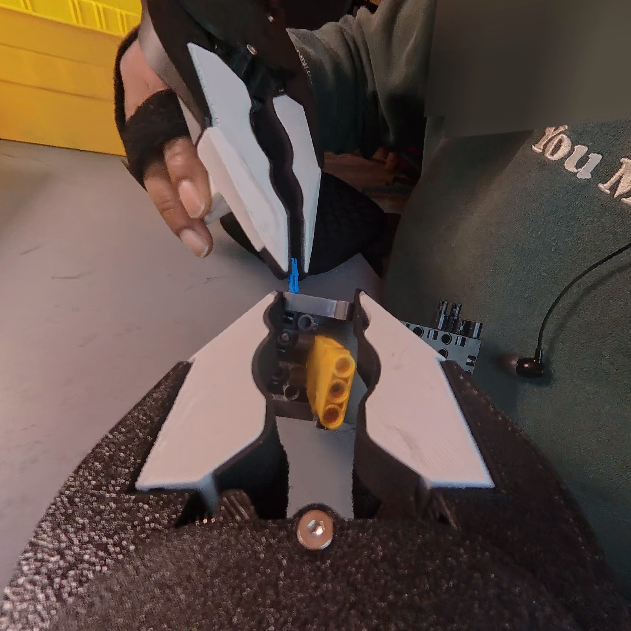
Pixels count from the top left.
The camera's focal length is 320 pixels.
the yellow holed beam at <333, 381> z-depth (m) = 0.112
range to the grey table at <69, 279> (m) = 0.223
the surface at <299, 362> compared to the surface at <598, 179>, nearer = surface at <299, 362>
